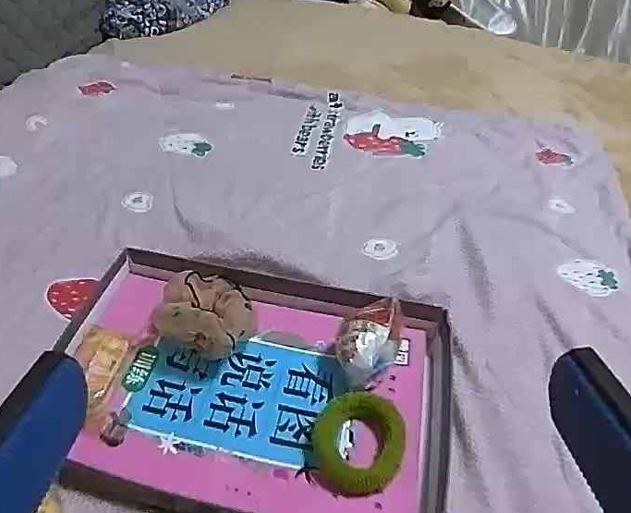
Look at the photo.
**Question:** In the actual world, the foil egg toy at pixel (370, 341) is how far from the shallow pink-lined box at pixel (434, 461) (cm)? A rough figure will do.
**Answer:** approx 11cm

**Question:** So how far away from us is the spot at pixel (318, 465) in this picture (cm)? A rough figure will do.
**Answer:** It's roughly 39cm from the lens.

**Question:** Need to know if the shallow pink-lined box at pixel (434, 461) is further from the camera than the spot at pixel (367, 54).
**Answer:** nope

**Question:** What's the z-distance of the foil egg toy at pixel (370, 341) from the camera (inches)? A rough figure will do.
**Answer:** Around 17in.

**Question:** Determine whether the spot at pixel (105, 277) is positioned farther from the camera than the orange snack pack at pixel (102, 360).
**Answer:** yep

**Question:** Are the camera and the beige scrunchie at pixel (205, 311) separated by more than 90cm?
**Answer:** nope

